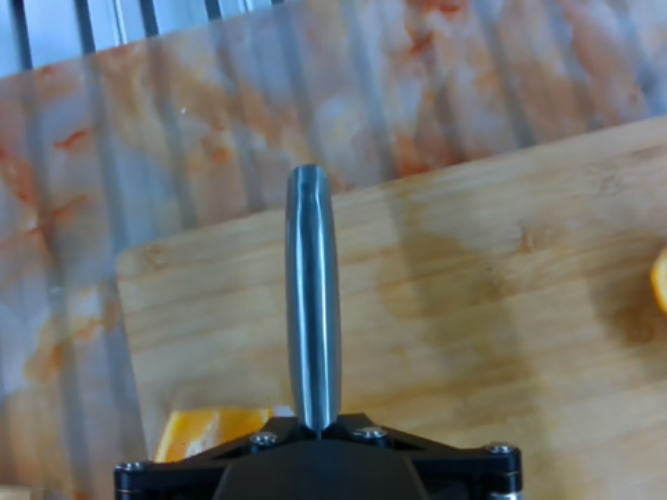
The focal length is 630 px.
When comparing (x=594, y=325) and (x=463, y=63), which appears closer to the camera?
(x=594, y=325)

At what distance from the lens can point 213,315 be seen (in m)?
0.34

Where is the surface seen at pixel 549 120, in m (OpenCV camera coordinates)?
(0.126, -0.076, 0.371)

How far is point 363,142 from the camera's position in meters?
0.37

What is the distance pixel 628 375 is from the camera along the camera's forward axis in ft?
1.06

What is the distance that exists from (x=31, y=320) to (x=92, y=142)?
0.359 ft

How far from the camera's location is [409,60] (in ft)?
1.25

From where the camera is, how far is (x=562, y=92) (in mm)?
374

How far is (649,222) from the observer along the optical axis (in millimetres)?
340

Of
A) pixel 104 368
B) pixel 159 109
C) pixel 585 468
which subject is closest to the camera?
pixel 585 468

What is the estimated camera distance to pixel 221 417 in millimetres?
287

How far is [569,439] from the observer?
0.32m

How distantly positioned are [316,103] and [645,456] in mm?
260

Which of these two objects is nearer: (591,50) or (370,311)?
(370,311)

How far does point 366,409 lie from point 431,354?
0.145 feet

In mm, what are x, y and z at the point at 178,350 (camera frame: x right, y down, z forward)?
(-82, 53, 331)

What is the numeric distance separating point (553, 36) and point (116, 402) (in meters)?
0.33

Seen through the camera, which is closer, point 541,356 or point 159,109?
point 541,356

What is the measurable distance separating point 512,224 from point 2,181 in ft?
0.97

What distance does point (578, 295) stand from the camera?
0.33 meters

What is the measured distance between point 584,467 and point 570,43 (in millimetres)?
241

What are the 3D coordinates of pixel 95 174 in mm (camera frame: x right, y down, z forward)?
(-141, -45, 370)

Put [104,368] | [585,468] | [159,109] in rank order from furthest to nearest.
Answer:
[159,109] > [104,368] > [585,468]
